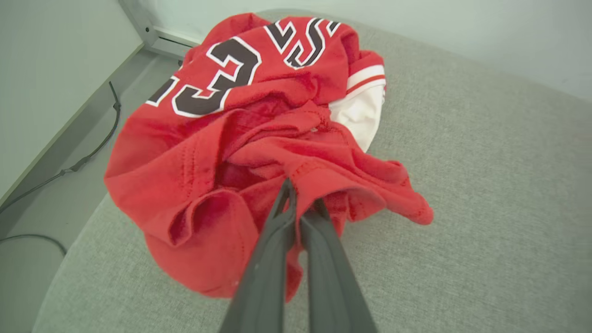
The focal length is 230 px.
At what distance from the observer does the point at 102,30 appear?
21.10 inches

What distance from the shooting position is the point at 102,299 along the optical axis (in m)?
0.16

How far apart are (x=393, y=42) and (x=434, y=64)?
5.3cm

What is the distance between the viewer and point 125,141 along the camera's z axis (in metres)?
0.16

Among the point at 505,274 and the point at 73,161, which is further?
the point at 73,161

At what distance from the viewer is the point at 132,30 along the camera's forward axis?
1.998 ft

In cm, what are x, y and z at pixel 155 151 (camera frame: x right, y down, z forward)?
(-10.1, -0.7, 16.4)

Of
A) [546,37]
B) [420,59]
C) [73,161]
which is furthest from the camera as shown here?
[73,161]

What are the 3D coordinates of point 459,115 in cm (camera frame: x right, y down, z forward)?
(15.3, -4.2, 21.0)

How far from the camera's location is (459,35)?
37.5cm

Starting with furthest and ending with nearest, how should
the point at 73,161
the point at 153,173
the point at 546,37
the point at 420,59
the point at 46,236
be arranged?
the point at 73,161, the point at 46,236, the point at 546,37, the point at 420,59, the point at 153,173

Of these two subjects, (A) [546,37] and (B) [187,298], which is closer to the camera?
(B) [187,298]

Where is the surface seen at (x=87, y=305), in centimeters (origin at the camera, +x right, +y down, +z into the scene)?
(-15.3, 10.8, 15.9)

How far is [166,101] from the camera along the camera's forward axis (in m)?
0.17

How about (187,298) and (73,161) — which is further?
(73,161)

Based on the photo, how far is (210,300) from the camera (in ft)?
0.50

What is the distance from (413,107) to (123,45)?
74.3cm

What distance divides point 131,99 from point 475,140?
2.691 feet

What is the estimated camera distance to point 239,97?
0.527 ft

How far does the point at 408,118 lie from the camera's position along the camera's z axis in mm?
206

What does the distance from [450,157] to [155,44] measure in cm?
80.9

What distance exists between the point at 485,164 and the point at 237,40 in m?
0.23

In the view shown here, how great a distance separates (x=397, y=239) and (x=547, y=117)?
212mm
